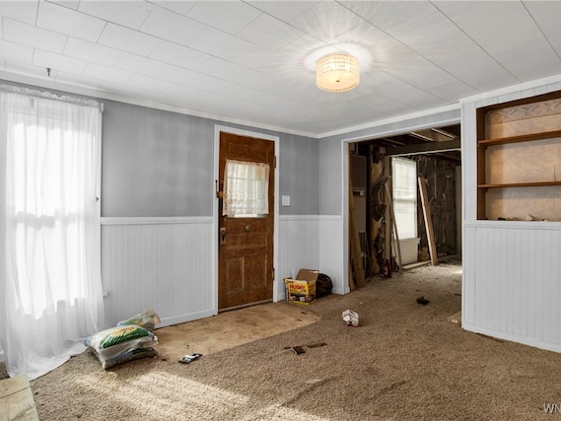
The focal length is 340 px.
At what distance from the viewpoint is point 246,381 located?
2.41m

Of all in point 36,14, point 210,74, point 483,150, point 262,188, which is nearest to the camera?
point 36,14

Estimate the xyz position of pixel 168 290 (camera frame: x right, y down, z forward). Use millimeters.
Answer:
(-1195, 849, 3664)

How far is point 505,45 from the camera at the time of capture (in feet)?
7.61

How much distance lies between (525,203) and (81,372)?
4.05 m

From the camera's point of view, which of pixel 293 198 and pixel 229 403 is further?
pixel 293 198

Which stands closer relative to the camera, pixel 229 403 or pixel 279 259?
pixel 229 403

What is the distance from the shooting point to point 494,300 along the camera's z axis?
10.4 ft

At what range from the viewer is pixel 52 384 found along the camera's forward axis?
2.42 meters

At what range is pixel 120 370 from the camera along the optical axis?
2617mm

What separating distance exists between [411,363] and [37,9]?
3.38 metres

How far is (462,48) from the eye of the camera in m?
2.36

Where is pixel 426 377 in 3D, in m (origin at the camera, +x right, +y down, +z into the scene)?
(1.04, 1.18, 2.41)

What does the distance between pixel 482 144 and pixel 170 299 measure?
356 cm

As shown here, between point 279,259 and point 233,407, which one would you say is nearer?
point 233,407

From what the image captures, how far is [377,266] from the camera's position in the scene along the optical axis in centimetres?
621

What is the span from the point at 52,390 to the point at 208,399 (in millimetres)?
1081

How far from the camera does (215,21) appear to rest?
2.03 meters

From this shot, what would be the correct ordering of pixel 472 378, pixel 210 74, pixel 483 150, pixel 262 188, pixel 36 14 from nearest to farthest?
pixel 36 14 → pixel 472 378 → pixel 210 74 → pixel 483 150 → pixel 262 188

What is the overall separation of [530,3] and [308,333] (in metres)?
2.98

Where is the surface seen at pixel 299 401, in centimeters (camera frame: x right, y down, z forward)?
(12, 119, 213)

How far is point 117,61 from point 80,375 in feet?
7.71

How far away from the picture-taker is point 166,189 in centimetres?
366
